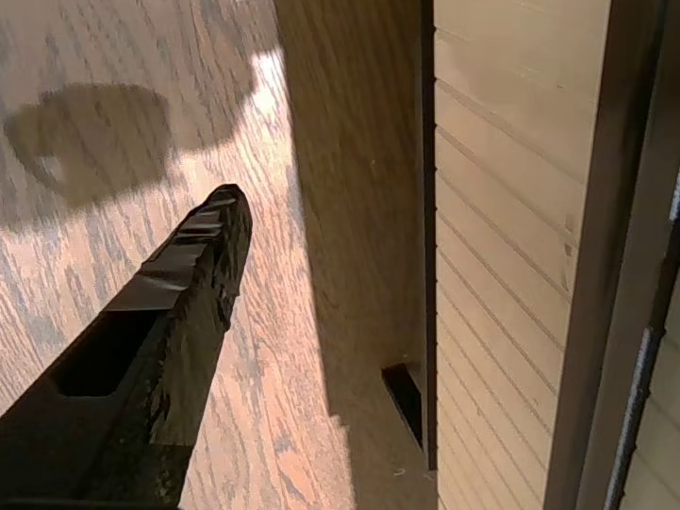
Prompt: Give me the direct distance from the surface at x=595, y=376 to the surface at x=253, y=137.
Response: Around 0.270 m, point to point.

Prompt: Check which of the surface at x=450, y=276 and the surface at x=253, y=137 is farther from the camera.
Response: I think the surface at x=253, y=137.

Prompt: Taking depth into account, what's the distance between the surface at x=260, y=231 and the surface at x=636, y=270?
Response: Roughly 0.300 m.

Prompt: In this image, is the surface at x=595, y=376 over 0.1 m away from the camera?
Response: yes

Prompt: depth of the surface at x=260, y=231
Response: The camera is 0.407 m from the surface at x=260, y=231.

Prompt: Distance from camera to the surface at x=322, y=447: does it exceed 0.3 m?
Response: yes

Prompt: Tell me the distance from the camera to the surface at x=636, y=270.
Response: Maybe 0.133 m.

